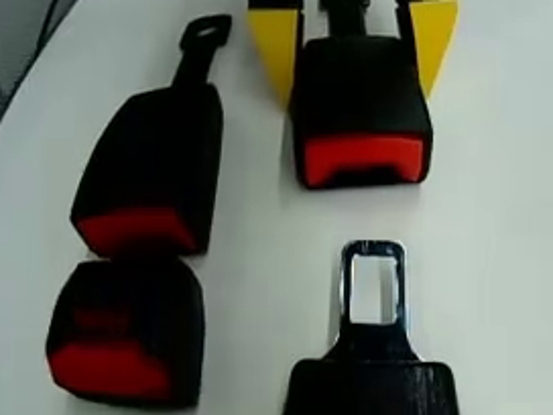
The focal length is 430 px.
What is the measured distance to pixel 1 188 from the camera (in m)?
0.211

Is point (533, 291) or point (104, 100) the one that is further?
point (104, 100)

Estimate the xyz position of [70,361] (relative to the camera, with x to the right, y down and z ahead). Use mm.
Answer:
(-65, 44, 116)

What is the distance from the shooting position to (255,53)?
230 mm

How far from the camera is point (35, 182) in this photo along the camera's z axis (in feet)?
0.679

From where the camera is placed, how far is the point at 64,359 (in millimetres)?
116

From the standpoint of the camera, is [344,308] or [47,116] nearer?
[344,308]

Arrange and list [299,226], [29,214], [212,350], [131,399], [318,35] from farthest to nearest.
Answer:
[318,35] > [29,214] > [299,226] > [212,350] > [131,399]

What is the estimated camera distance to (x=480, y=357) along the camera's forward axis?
0.415 feet

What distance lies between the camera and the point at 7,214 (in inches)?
7.83

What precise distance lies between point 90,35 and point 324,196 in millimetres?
233

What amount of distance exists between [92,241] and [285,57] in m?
0.103

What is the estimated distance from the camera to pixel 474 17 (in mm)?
233

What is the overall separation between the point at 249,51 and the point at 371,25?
0.070m

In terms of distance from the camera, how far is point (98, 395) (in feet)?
0.396

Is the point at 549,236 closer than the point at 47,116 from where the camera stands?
Yes

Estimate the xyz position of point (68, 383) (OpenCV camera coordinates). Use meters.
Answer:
(-0.068, 0.052, 0.117)

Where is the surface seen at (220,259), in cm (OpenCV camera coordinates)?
(-2.1, 1.9, 16.2)

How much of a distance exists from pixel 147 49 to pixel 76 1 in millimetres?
161

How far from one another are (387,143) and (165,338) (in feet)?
0.315

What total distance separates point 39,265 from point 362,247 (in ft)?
0.470

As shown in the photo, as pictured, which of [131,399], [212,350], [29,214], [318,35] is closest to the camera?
[131,399]

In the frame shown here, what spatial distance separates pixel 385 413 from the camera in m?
0.104
